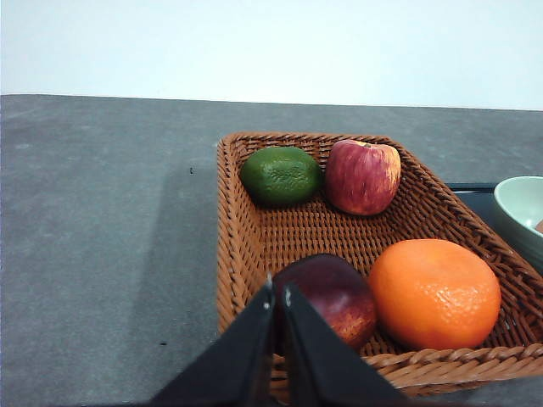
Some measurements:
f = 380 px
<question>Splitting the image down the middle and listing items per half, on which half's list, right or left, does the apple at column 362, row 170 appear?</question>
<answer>right</answer>
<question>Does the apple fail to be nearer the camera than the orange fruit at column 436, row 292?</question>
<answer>yes</answer>
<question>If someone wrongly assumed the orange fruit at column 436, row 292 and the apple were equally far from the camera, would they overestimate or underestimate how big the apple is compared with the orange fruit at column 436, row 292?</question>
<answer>underestimate</answer>
